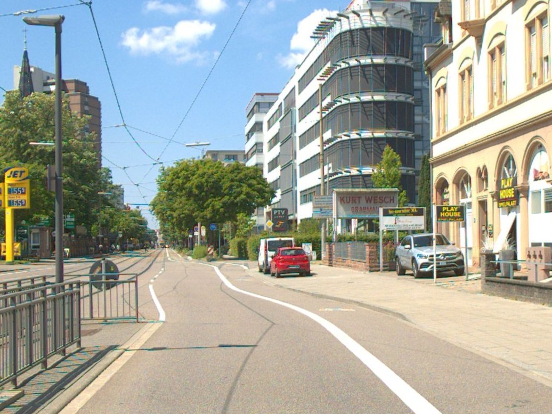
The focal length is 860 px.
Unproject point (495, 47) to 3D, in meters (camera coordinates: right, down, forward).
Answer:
(7.95, -5.52, 31.43)

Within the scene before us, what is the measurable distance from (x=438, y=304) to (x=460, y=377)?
1071 centimetres

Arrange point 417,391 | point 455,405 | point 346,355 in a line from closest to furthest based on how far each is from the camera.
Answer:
1. point 455,405
2. point 417,391
3. point 346,355

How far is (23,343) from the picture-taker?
9409 millimetres

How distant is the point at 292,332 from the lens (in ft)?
49.5

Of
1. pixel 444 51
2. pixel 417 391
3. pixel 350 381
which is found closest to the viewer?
pixel 417 391

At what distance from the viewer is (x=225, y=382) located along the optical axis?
9473 mm

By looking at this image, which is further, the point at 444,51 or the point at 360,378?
the point at 444,51

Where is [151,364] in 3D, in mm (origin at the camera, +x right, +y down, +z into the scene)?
(-1576, 1901, 10833)

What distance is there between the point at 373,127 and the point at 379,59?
568cm

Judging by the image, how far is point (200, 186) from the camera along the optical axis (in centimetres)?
8006

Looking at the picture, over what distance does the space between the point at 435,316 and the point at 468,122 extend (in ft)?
59.0

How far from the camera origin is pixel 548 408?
802 cm

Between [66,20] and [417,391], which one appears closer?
[417,391]

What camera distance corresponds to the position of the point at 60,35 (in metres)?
12.2

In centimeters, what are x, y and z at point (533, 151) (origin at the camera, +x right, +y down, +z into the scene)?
(840, -172, 2815)

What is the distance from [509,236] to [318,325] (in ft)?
53.1

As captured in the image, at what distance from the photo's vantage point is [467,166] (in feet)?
115

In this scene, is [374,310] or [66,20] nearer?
[66,20]

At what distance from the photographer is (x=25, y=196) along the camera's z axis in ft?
246

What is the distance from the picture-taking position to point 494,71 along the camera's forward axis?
3203cm

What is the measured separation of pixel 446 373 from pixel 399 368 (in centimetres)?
62

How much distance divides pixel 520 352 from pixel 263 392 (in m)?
4.79
